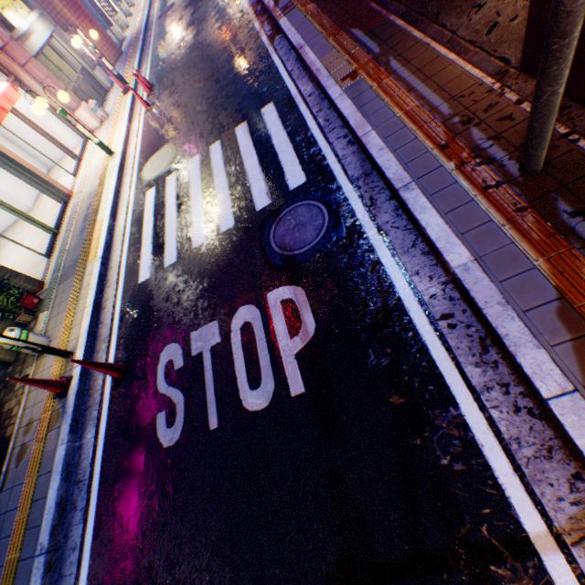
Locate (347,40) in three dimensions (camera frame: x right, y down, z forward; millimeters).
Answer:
(1145, -5213, 6055)

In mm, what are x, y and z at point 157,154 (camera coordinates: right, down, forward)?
(-4051, -4161, 8789)

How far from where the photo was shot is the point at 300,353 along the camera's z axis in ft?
12.3

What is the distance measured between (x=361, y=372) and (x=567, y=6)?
327 centimetres

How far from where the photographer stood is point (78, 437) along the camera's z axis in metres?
4.93

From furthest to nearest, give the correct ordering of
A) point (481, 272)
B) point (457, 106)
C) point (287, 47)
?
point (287, 47) → point (457, 106) → point (481, 272)

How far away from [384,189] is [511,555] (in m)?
4.01

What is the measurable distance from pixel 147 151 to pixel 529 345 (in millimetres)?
10667

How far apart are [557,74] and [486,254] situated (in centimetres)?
150

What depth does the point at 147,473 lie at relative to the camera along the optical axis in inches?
159

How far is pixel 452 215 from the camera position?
3.35m

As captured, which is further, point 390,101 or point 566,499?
point 390,101

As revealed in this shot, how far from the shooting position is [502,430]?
99.0 inches

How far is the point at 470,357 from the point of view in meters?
2.85

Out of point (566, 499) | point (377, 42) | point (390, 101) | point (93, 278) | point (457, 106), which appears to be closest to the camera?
point (566, 499)

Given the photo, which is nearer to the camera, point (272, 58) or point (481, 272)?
point (481, 272)

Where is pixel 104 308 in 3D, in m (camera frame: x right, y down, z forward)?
(-4.09, 0.35, 6.38)

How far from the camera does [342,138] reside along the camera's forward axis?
16.8ft

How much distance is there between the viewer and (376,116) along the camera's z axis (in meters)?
4.67

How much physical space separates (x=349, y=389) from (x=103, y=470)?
4.02 meters

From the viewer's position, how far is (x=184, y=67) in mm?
11297

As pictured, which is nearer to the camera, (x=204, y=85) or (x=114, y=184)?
(x=114, y=184)

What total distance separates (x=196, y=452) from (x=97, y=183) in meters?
9.53
